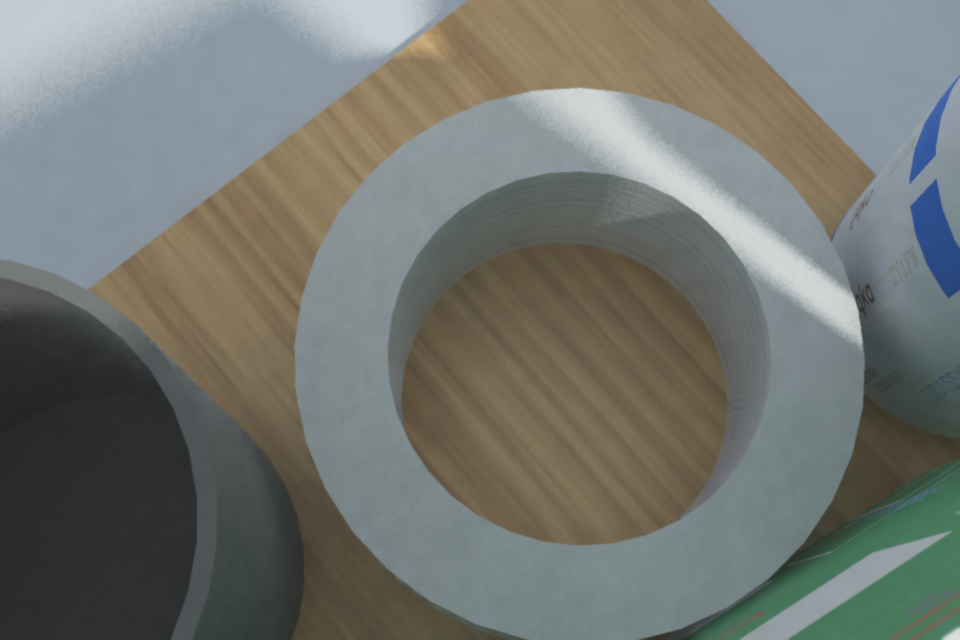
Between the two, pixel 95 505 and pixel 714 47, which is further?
pixel 714 47

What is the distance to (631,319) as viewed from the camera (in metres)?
0.314

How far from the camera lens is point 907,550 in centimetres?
17.4

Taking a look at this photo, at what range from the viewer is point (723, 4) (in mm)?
337

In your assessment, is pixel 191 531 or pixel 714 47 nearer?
pixel 191 531

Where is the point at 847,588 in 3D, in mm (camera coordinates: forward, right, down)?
(175, 48, 35)

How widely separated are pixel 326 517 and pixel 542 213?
0.085m

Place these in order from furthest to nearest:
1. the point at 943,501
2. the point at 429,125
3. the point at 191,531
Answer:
1. the point at 429,125
2. the point at 191,531
3. the point at 943,501

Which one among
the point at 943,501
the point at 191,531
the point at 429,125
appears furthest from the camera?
the point at 429,125

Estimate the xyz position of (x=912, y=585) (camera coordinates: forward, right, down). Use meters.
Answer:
(0.141, 0.046, 0.028)

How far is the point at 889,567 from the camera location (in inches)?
6.64

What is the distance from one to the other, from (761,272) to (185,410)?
122mm

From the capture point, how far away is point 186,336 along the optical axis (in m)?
0.313

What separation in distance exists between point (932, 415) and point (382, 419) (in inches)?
4.79

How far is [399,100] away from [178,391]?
0.465 ft

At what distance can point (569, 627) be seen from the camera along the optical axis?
249mm

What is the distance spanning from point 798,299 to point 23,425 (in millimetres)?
175

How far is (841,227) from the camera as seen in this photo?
0.303m

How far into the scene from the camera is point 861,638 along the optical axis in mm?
128

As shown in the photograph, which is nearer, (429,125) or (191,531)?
(191,531)

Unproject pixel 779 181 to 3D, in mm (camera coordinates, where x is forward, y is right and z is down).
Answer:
(271, 61, -28)

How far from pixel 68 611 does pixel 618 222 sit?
0.150m

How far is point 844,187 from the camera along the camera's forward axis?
0.322m
